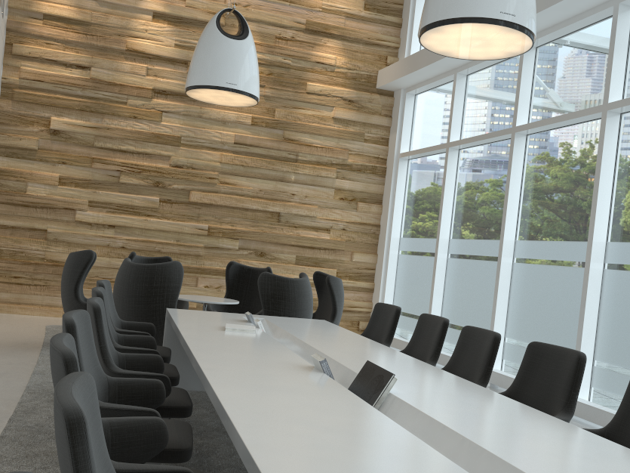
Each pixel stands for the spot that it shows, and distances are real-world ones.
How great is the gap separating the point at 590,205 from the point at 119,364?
208 inches

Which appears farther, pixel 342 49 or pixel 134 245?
pixel 342 49

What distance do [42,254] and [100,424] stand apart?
30.0ft

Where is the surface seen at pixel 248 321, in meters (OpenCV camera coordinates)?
(-0.56, 0.72, 5.62)

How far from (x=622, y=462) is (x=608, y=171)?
5.15 meters

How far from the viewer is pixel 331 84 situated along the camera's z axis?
11.3m

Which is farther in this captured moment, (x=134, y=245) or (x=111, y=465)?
(x=134, y=245)

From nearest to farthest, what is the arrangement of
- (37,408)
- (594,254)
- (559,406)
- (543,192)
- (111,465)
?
1. (111,465)
2. (559,406)
3. (37,408)
4. (594,254)
5. (543,192)

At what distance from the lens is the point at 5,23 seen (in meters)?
10.2

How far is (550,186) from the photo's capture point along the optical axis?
7.82 meters

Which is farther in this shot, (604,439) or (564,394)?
(564,394)

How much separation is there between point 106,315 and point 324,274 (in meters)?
4.45

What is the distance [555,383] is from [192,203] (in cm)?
791

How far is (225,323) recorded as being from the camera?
17.5 ft

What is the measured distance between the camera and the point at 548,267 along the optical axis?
7674mm

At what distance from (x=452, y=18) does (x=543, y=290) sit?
398 cm

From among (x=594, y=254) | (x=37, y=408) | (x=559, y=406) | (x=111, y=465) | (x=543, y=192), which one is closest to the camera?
(x=111, y=465)

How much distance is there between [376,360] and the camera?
412 centimetres

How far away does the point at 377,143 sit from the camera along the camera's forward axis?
11531mm

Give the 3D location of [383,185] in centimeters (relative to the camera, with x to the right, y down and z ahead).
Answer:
(118, -87, 1155)

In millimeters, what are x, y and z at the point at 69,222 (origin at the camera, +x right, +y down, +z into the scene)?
(-3768, -210, 10341)

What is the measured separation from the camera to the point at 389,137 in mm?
11571

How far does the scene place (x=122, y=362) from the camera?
407 centimetres
